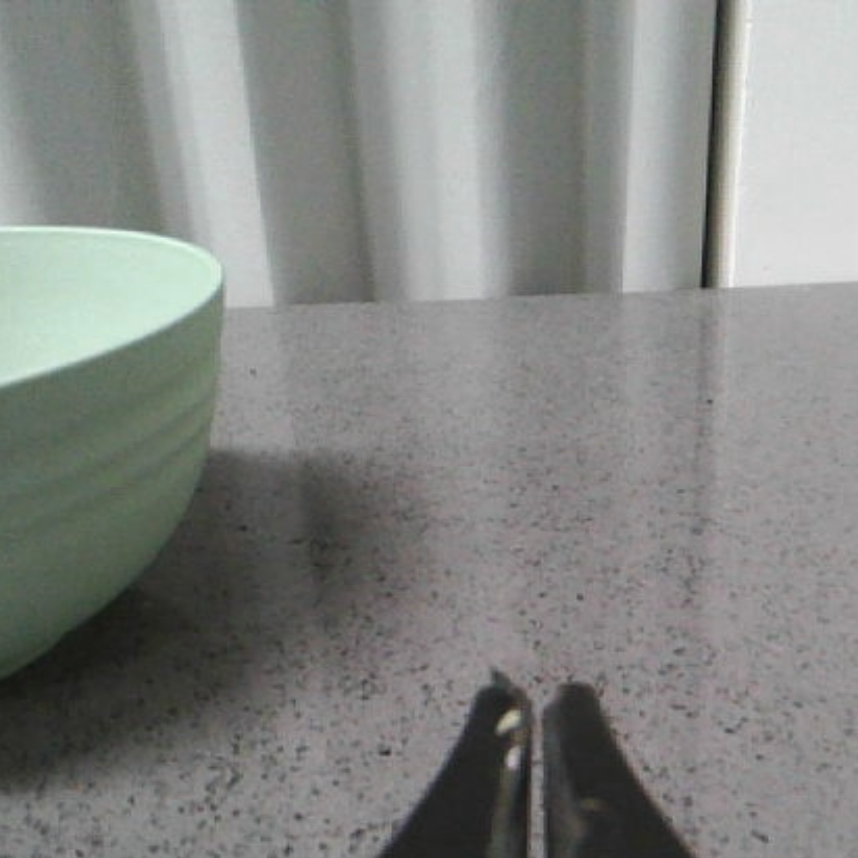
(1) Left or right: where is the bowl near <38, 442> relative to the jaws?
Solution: left
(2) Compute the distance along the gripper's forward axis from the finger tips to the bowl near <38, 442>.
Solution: ~4.2 inches
